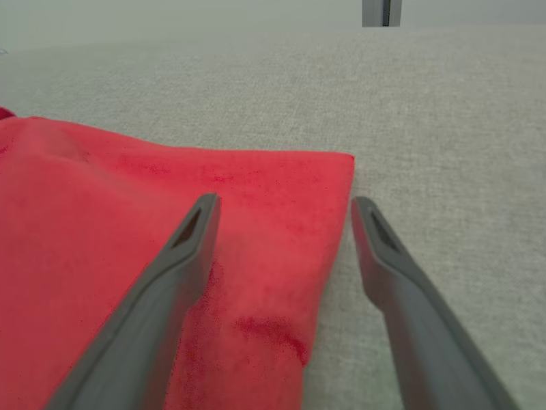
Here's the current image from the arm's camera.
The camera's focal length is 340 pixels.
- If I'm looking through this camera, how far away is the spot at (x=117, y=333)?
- 6.5 cm
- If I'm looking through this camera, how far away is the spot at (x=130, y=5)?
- 66.3 cm
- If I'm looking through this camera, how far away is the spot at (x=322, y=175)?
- 14.3 cm
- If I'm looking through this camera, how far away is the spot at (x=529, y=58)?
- 20.6 cm
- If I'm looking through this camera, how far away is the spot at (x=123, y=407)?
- 5.6 cm
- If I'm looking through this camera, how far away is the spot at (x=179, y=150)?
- 17.6 cm
